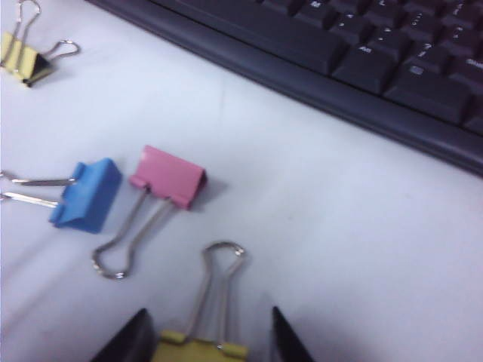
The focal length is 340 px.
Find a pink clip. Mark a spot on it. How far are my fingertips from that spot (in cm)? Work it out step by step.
Where the fingertips would meet: pixel (213, 313), depth ~ 9.6 cm
Pink clip: pixel (167, 177), depth ~ 12.8 cm
Forward = object depth - fingertip depth = 12.8 - 9.6 = 3.2 cm
Right of the fingertips ~ -2.0 cm
Down from the fingertips ~ -3.8 cm
Distance = sqrt(forward**2 + right**2 + down**2) = sqrt(3.2**2 + (-2.0)**2 + (-3.8)**2) = 5.4 cm
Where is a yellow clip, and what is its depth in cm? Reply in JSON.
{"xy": [200, 351], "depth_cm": 9.8}
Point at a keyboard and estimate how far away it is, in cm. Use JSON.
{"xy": [362, 53], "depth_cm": 15.3}
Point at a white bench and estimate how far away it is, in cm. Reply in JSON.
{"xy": [317, 212], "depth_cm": 13.2}
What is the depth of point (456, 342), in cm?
10.9
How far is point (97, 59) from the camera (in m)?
0.17
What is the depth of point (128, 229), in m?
0.12
